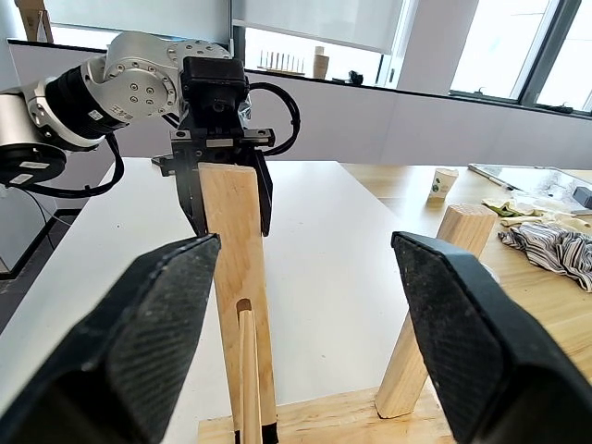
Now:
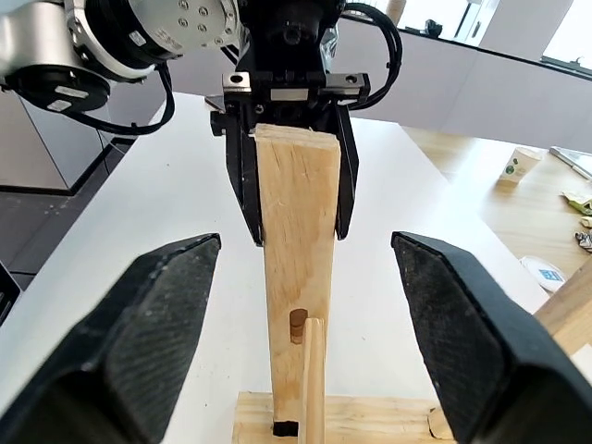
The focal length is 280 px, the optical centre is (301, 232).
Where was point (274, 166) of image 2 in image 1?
moved
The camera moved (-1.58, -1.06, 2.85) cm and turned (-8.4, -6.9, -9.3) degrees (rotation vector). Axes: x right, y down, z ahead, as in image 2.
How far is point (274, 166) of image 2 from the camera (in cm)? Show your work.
In image 1: it moved, so can't triangulate
Depth ≈ 11.1 cm
